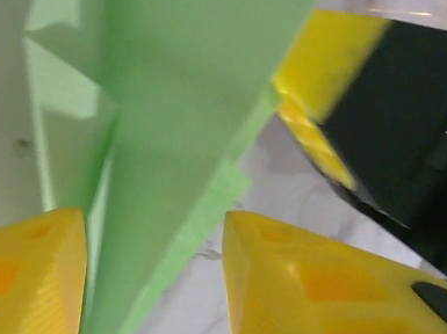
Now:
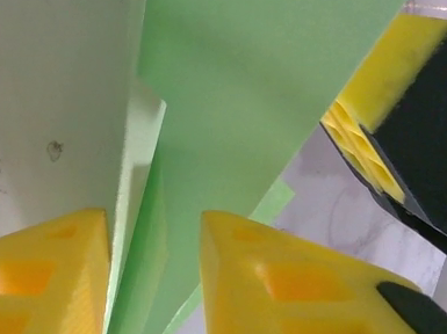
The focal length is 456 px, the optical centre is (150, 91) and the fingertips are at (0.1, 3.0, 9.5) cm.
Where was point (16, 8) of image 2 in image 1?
out of view
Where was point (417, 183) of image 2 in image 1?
[365, 171]
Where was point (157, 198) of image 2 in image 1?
[121, 194]
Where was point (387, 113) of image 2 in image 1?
[334, 105]
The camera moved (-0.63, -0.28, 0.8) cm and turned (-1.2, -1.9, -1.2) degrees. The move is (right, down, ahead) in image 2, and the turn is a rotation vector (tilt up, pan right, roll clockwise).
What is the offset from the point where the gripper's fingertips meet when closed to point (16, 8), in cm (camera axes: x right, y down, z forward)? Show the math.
Same point in image 1: out of view, so can't triangulate
Estimated depth ≈ 9.4 cm
Right of the camera = (x - centre x) · depth / focal length = (16 - 150) · 9.4 / 456 = -2.8 cm
Down from the camera = (y - centre y) · depth / focal length = (8 - 91) · 9.4 / 456 = -1.7 cm
From the fingertips = (right, down, depth) - fingertips = (-2.8, -1.7, 9.4) - (0.1, 3.0, 9.5) = (-2.9, -4.7, -0.1) cm
Would closing now pinch that exact spot? no
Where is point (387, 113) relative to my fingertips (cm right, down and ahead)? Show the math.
Same point in image 1: (334, 105)
Lens distortion: small
Corrected for the turn = (334, 105) rotated by (1.2, 1.9, 1.2) degrees = (351, 100)
Disparity in x = 351 - 387 = -36 px
Pixels from centre = 351 - 150 = 201 px
Depth = (focal length · move right - pixels from centre · move ahead) / disparity = (456 · (-0.63) - 201 · 0.8) / (-36) = (-287.28 - 160.8) / (-36) = -448.08 / (-36) = 12.4 cm
Right of the camera = (x - centre x) · depth / focal length = (387 - 150) · 12.4 / 456 = 6.4 cm
Down from the camera = (y - centre y) · depth / focal length = (113 - 91) · 12.4 / 456 = 0.6 cm
From the fingertips = (right, down, depth) - fingertips = (6.4, 0.6, 12.4) - (0.1, 3.0, 9.5) = (6.3, -2.4, 2.9) cm
Would closing now pinch that exact spot? no
